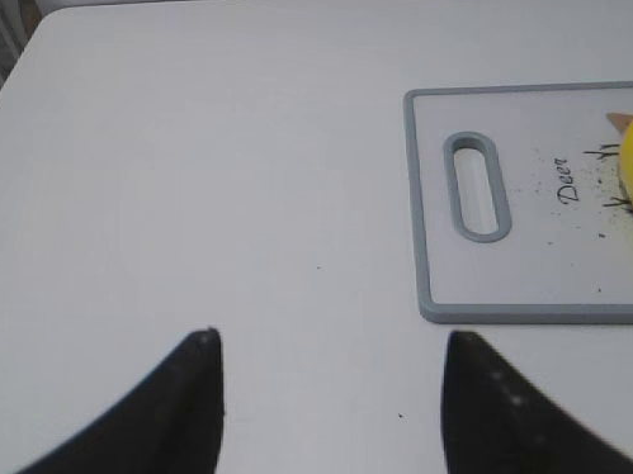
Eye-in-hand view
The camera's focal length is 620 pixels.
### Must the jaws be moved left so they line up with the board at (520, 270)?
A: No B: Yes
A: No

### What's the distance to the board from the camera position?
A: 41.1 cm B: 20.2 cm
A: 41.1 cm

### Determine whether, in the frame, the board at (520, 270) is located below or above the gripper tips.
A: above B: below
A: above

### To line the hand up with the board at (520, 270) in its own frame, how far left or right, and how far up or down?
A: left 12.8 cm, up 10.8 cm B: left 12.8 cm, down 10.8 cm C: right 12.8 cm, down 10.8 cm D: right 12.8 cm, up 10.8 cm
C: right 12.8 cm, down 10.8 cm

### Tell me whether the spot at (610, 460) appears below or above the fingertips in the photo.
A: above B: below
B: below

